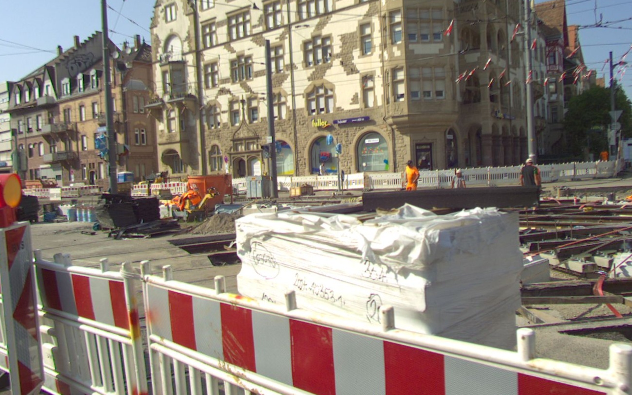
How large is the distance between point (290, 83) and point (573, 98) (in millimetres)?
45090

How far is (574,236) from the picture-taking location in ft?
32.2

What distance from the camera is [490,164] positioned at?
3490 centimetres

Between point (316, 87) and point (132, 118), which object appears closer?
point (316, 87)

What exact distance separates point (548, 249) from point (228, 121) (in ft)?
118

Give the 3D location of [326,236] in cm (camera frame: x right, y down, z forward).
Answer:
(27, 95, 1257)

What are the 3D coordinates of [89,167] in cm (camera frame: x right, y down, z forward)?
(-2659, -348, 5666)

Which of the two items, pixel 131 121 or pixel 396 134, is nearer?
pixel 396 134

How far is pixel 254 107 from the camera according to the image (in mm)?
40679

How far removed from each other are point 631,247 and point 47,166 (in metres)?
66.1

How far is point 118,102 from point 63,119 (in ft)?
42.2

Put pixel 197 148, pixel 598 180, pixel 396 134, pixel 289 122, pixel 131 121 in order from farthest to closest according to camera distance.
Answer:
pixel 131 121 → pixel 197 148 → pixel 289 122 → pixel 396 134 → pixel 598 180

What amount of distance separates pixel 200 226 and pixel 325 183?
61.8 feet

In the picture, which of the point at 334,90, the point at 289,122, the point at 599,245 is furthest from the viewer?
the point at 289,122

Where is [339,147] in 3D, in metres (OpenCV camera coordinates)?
(1.50, -3.20, 32.00)

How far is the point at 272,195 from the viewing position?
26943mm

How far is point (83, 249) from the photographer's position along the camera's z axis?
12755 mm

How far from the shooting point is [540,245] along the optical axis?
30.0ft

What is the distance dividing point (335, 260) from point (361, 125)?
24.0m

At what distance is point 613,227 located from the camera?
34.9ft

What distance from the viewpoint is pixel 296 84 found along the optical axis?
37543 millimetres

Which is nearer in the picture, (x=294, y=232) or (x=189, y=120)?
(x=294, y=232)

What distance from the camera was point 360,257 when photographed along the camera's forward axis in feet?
38.3
